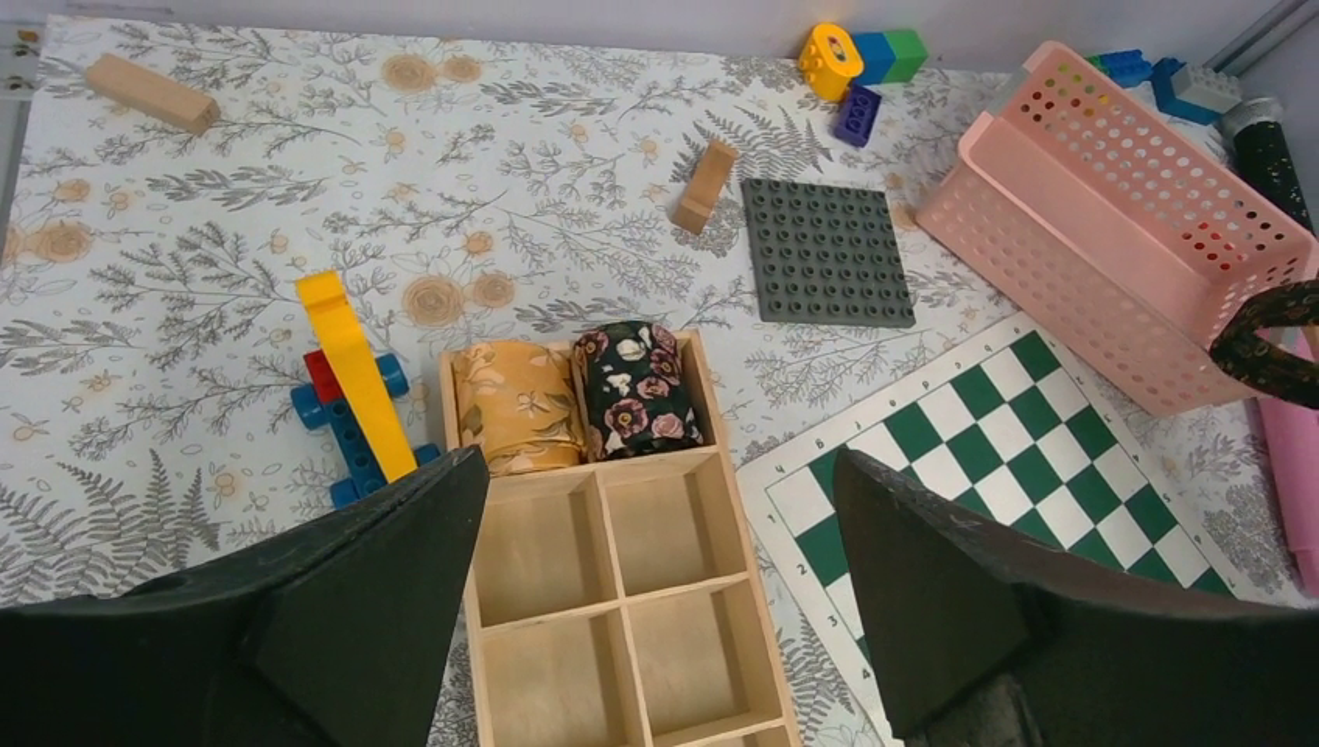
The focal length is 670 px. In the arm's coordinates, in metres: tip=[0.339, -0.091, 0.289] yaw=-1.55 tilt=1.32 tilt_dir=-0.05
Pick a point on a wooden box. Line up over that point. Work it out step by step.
Wooden box: pixel (619, 631)
Spot straight below the gripper: (548, 606)
Offset right in the image ≈ 0.036 m
Offset up in the image ≈ -0.016 m
Image right, in the arm's axes = (cos(yaw), sin(yaw)) = (cos(-1.55), sin(-1.55)) = (0.021, -1.000)
Image up, in the arm's axes = (-sin(yaw), cos(yaw)) = (1.000, 0.021)
Move = offset right × image right + offset up × image up = 0.036 × (0.021, -1.000) + (-0.016) × (1.000, 0.021) = (-0.015, -0.036) m
Target = tip + move = (0.339, -0.091) + (-0.015, -0.036) = (0.324, -0.127) m
Length of the move = √((-0.015)² + (-0.036)²) = 0.039 m
Lined up already (within 0.02 m)? 0.039 ≥ 0.02, so no
